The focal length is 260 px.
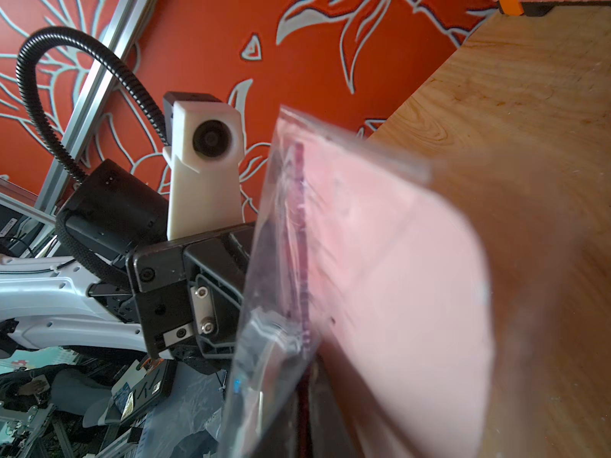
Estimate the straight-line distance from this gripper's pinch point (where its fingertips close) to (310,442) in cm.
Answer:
2.9

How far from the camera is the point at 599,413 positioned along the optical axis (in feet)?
0.53

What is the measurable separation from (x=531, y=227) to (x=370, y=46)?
1.311ft

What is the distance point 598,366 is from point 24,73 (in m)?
0.38

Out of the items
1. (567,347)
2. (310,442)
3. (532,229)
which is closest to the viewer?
(310,442)

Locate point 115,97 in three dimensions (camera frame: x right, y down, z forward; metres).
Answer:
(-0.348, -0.224, 0.461)

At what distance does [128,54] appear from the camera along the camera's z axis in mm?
423

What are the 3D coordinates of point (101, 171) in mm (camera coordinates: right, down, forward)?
(-137, -36, 170)

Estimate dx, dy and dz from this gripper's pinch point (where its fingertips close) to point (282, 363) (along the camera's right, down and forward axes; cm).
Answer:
(-0.6, -1.4, -2.5)

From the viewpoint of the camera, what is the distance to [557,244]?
0.21 metres

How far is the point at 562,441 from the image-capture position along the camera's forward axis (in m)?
0.17

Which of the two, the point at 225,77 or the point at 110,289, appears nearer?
the point at 110,289

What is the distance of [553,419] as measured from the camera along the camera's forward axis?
0.570 ft

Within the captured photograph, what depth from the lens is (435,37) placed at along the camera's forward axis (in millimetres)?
470

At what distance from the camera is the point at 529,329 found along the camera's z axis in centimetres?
20.3

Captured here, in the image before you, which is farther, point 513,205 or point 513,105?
point 513,105

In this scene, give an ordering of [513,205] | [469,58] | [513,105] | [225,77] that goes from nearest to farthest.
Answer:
[513,205], [513,105], [469,58], [225,77]

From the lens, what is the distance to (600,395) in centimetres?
16.5

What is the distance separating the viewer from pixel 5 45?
397 millimetres

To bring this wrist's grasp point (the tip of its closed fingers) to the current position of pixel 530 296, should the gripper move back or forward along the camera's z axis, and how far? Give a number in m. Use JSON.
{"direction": "forward", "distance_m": 0.116}

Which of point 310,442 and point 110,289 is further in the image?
point 110,289

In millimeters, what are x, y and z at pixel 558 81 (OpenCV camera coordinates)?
(277, -150, 279)

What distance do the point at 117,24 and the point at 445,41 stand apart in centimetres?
55.8

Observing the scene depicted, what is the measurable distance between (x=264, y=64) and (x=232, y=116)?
0.39m

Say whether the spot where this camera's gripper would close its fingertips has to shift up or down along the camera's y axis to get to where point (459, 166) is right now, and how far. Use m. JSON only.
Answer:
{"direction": "up", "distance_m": 0.121}

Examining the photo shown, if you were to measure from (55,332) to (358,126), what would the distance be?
0.57m

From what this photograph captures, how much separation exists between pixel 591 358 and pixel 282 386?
227 millimetres
